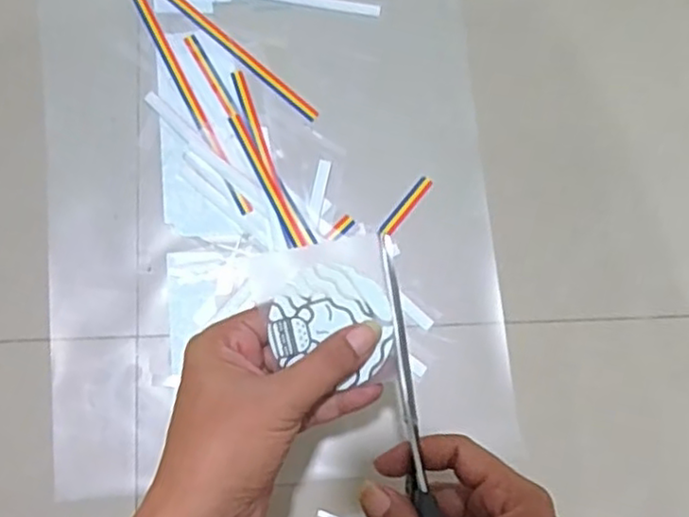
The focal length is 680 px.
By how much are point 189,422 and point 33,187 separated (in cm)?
32.3

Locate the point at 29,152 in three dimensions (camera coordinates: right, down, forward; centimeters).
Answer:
(-26.7, -9.0, 55.7)

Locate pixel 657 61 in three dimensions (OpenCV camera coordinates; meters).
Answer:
(0.258, -0.163, 0.598)

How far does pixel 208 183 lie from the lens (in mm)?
550

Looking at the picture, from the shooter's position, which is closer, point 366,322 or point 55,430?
point 366,322

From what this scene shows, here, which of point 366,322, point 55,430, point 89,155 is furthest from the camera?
point 89,155

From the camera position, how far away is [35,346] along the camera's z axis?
1.661 ft

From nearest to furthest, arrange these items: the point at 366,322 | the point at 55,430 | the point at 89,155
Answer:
the point at 366,322, the point at 55,430, the point at 89,155

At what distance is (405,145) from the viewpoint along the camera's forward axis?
0.569 metres

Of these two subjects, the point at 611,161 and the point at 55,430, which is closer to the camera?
the point at 55,430

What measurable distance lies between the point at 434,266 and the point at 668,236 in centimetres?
19.1

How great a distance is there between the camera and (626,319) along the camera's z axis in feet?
1.816

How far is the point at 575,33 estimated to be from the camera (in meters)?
0.589

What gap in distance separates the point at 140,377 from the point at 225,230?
0.441 feet

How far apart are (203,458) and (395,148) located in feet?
1.080

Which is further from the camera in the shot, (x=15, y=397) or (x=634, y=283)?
(x=634, y=283)

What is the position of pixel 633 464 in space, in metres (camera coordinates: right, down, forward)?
(0.218, 0.158, 0.534)

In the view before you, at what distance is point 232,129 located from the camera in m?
0.561

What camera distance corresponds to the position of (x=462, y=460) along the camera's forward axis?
0.376 metres

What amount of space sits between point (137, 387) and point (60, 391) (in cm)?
5.9

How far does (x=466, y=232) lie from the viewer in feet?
1.815

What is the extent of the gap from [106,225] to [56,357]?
0.112m

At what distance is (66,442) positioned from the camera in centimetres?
49.7
